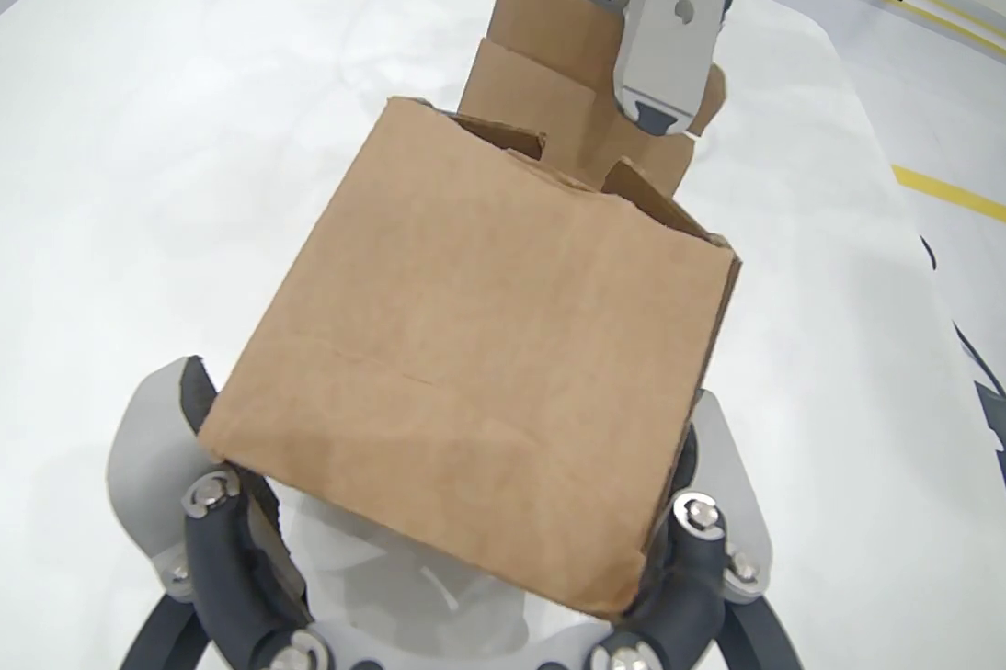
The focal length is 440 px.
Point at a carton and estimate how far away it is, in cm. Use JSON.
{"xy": [476, 360], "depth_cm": 8.5}
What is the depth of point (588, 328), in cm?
9.2
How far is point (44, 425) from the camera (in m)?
0.141
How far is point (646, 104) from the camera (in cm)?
10.9
